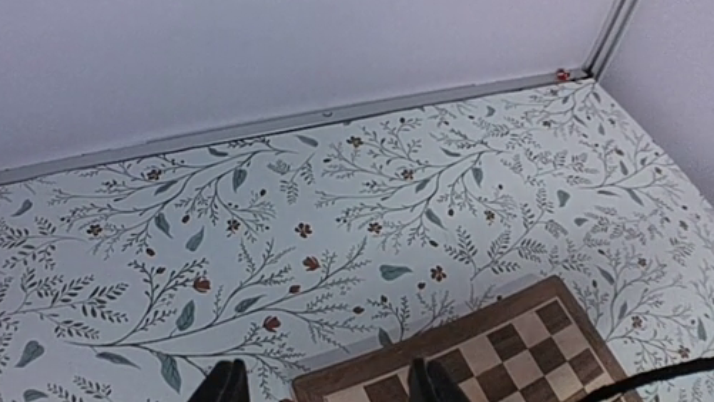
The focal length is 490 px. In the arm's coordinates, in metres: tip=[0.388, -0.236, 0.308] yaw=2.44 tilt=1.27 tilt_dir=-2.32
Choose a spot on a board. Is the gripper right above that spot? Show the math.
Board: pixel (526, 355)
Where the gripper would land: below the picture
Error right in the picture ≈ 0.217 m
Error up in the picture ≈ 0.112 m
Picture right, in the arm's axes = (cos(yaw), sin(yaw)) = (cos(2.44), sin(2.44)) = (-0.764, 0.645)
Picture up, in the arm's axes = (-sin(yaw), cos(yaw)) = (-0.645, -0.764)
Move = error right × picture right + error up × picture up = 0.217 × (-0.764, 0.645) + 0.112 × (-0.645, -0.764) = (-0.238, 0.054) m
Goal = tip + move = (0.388, -0.236) + (-0.238, 0.054) = (0.150, -0.182) m
Distance to move = √((-0.238)² + 0.054²) = 0.244 m
Lined up (within 0.02 m)? 0.244 ≥ 0.02, so no
